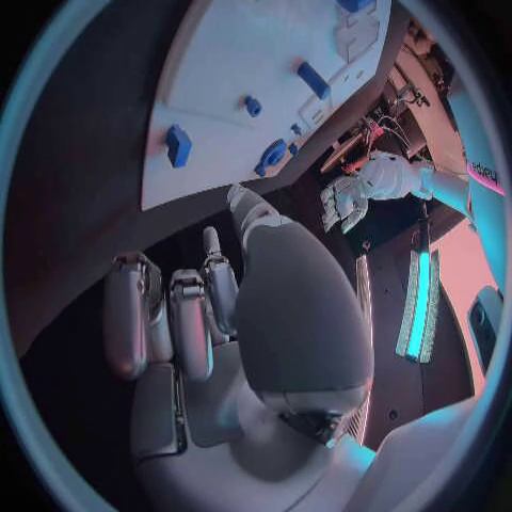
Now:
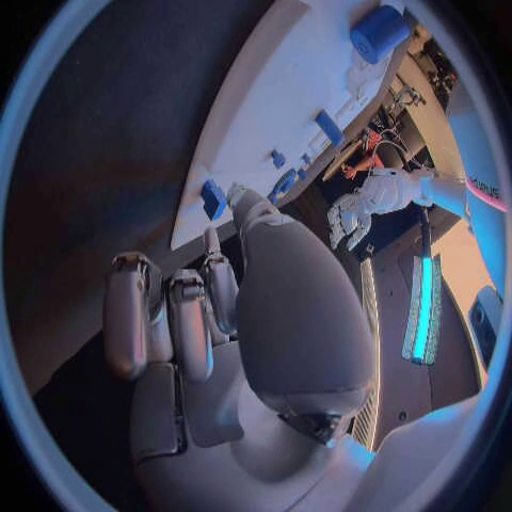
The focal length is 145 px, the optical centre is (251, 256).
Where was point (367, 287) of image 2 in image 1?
[362, 284]
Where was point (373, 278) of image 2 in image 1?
[369, 276]
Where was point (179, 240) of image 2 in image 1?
[149, 200]
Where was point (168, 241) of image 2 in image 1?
[137, 201]
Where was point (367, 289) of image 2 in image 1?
[362, 287]
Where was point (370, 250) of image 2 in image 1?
[366, 246]
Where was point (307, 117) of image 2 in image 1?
[287, 66]
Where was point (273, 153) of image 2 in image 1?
[247, 99]
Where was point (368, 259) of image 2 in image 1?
[364, 256]
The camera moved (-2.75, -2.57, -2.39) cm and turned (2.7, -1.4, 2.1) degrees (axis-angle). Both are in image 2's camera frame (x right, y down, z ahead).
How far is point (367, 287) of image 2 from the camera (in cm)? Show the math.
Match in image 1: (362, 284)
Lens distortion: too large to triangulate
Depth by eye ≈ 196.3 cm
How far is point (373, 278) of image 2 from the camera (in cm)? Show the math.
Match in image 1: (369, 276)
Lens distortion: too large to triangulate
Depth by eye ≈ 197.7 cm
